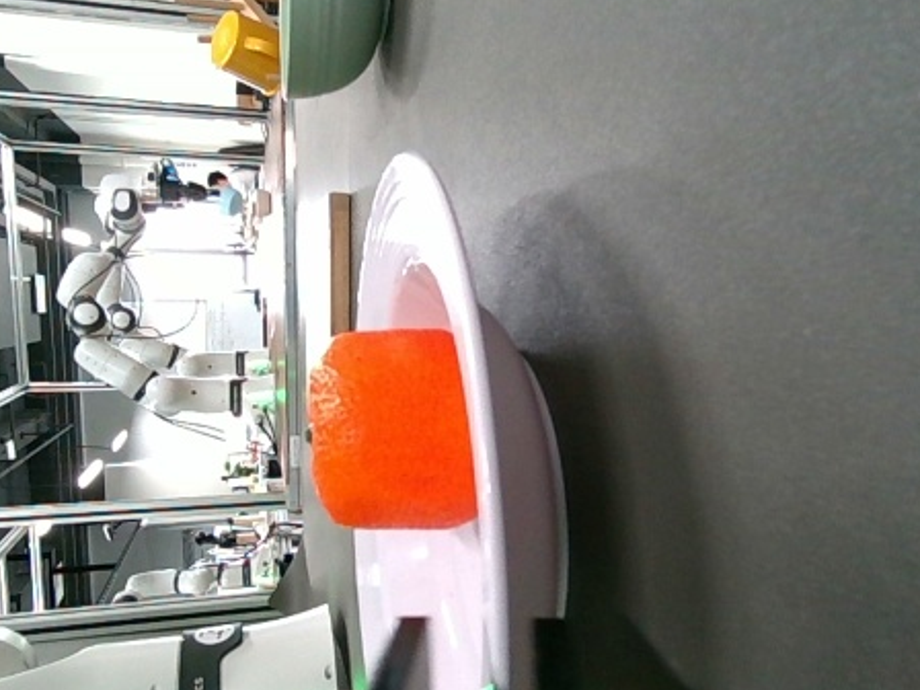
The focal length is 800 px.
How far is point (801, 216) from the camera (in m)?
0.116
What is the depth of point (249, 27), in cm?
87.0
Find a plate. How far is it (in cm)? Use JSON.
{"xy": [500, 573], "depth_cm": 13.9}
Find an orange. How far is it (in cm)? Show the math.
Position in the image: (387, 403)
Edge pixels: (383, 332), (397, 527)
Size in pixels = √((397 − 383)² + (527 − 332)²) = 196 px
Actual size ≈ 5.5 cm
Depth = focal length × actual size / size in pixels = 800 × 5.5 / 196 = 22.4 cm
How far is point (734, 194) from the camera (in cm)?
13.2
